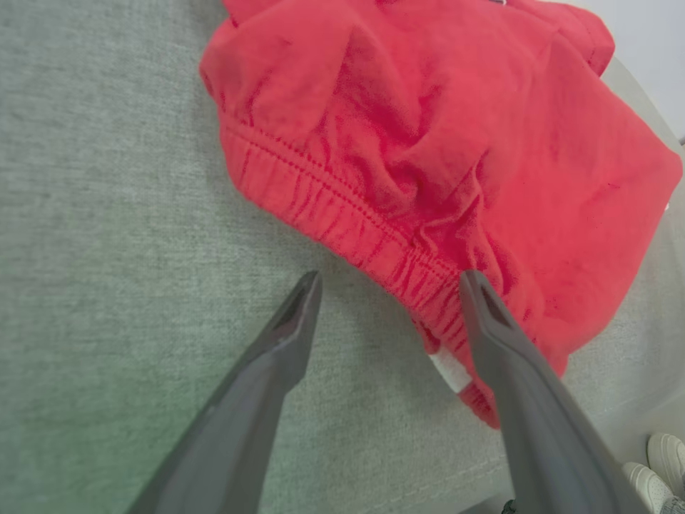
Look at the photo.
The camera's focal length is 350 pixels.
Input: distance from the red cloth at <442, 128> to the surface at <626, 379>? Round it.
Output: About 20 centimetres.
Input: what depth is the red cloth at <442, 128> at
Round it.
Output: About 10 centimetres.
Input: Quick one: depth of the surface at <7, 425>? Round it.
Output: About 8 centimetres.
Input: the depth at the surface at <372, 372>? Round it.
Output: About 12 centimetres.
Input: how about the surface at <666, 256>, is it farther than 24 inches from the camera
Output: No.
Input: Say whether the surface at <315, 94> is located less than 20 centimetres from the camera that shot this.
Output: Yes.
